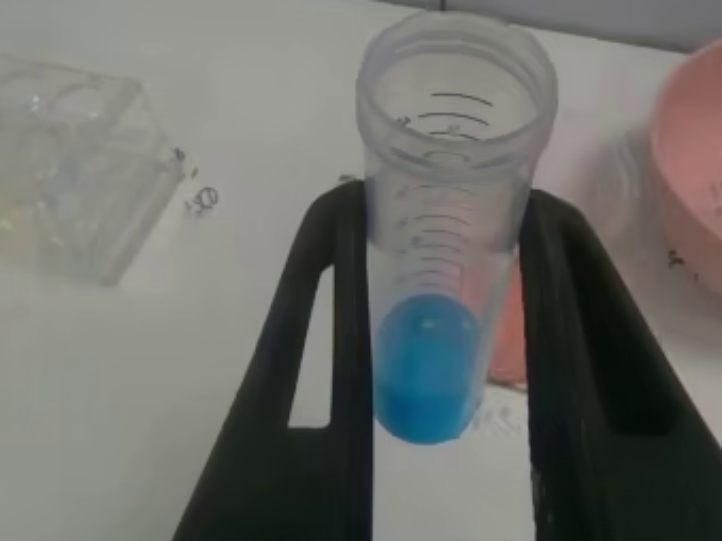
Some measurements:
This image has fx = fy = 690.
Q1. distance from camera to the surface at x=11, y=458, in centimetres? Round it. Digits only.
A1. 33

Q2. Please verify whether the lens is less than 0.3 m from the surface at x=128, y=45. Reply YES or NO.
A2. NO.

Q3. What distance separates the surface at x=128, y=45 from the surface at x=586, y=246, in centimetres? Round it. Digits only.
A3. 45

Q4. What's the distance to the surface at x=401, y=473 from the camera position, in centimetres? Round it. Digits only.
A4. 30

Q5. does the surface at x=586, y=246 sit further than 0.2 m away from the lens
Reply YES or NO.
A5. NO.

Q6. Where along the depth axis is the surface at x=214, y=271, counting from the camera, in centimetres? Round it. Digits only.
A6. 37

